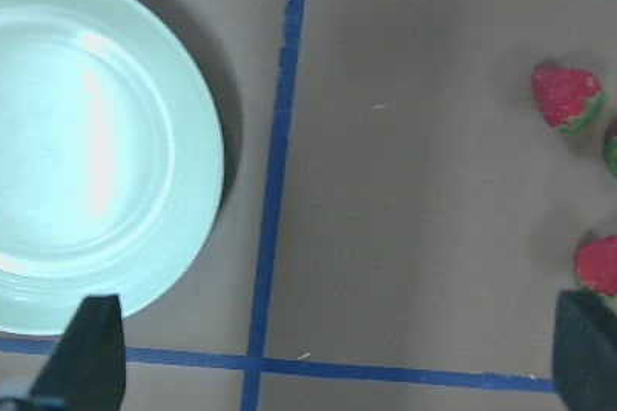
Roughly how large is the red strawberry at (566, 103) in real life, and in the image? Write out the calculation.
Real span ≈ 3.1 cm
Edge pixels: (564, 132), (570, 69)
Span in the image = sqrt((570 - 564)^2 + (132 - 69)^2) = 63 px
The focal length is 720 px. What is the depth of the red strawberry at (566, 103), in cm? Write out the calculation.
Distance = focal length * real span / span in the image = 720 * 3.1 / 63 = 35.4 cm
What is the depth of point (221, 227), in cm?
39.9
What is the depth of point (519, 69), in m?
0.374
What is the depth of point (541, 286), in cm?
41.0
